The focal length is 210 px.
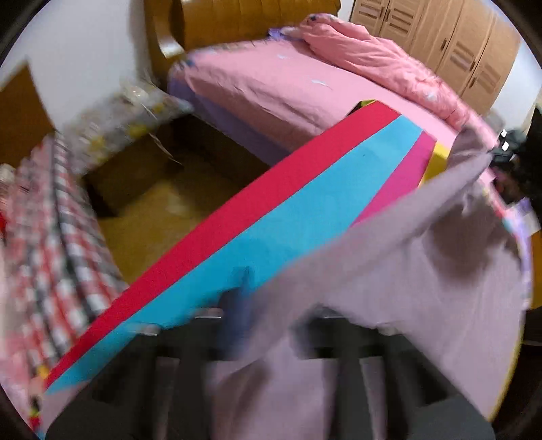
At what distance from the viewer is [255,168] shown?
76.5 cm

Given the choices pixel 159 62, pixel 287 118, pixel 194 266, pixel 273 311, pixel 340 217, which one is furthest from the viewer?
pixel 159 62

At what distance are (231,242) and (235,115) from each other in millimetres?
583

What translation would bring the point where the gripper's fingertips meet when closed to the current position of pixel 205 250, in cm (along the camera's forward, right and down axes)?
(4.1, -5.4, -1.0)

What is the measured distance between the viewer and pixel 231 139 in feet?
2.384

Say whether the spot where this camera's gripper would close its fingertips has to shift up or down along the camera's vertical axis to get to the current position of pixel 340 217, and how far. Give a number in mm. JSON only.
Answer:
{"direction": "up", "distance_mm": 40}

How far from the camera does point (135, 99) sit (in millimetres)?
617

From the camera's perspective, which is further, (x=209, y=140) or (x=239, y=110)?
(x=209, y=140)

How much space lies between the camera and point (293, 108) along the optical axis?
506 millimetres

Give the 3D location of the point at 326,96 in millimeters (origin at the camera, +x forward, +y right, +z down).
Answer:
(527, 173, -377)

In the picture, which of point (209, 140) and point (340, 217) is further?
point (209, 140)

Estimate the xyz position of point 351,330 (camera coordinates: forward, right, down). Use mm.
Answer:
(73, 34, 45)

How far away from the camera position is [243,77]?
0.567 m

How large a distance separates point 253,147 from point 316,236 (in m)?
0.552

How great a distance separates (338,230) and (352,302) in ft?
0.235

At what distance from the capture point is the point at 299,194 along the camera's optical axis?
0.694 feet

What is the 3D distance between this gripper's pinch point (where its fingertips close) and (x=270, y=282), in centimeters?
3.2

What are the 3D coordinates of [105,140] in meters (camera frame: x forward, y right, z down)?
(0.530, -0.578, -0.290)

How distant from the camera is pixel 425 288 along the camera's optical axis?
0.170m

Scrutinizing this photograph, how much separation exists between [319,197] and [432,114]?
947mm

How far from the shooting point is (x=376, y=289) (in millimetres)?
166

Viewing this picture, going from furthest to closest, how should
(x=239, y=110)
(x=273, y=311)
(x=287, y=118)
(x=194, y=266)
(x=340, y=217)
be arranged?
(x=239, y=110) → (x=287, y=118) → (x=340, y=217) → (x=194, y=266) → (x=273, y=311)

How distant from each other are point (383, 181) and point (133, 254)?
0.889 meters

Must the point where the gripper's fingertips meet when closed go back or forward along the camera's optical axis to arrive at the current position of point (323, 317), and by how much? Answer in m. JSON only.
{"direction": "back", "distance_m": 0.046}

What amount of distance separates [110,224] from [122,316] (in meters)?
0.893

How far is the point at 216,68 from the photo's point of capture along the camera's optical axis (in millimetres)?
602
